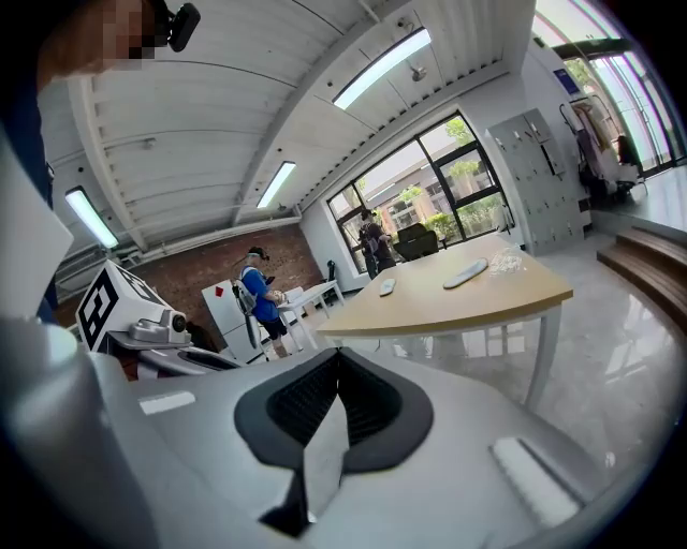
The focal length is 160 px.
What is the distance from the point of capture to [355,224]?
3.837m

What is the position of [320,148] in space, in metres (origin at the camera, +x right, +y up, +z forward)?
(-0.357, 2.030, 2.326)

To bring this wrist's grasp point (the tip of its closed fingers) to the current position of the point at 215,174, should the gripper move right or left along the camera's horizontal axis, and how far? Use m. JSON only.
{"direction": "left", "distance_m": 1.744}

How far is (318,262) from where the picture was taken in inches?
184.37

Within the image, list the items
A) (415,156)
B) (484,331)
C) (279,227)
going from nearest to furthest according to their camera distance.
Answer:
(484,331) < (415,156) < (279,227)

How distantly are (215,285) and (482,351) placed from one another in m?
3.441

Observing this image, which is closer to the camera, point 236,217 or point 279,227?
point 236,217

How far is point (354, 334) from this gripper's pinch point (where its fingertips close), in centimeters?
59.3

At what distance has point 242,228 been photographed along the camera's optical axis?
3.077m

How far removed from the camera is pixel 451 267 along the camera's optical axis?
30.49 inches

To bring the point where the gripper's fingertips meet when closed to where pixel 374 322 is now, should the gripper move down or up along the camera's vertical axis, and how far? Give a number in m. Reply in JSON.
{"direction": "down", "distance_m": 0.157}

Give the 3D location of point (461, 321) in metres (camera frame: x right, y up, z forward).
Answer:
(0.338, -0.146, 0.388)

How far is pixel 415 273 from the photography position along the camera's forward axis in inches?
38.33

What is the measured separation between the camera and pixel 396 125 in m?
2.130

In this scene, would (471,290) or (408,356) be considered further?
(408,356)

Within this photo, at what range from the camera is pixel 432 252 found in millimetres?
1790

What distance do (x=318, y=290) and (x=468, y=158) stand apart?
10.891 ft

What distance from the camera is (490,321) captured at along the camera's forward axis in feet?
1.121

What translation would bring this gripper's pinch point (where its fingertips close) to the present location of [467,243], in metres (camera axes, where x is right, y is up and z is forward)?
(0.945, 0.246, 0.919)

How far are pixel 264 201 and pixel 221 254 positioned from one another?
1.569m

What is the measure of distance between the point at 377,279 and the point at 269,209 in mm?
3488

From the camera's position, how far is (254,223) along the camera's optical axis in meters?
3.240

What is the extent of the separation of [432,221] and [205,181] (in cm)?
386.3

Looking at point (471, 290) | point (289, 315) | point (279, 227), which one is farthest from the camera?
point (279, 227)

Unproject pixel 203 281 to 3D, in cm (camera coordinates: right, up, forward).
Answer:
(-271.2, -23.1, 260.7)

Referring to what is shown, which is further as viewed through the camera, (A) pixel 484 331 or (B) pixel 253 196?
(B) pixel 253 196

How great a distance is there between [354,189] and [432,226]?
6.138ft
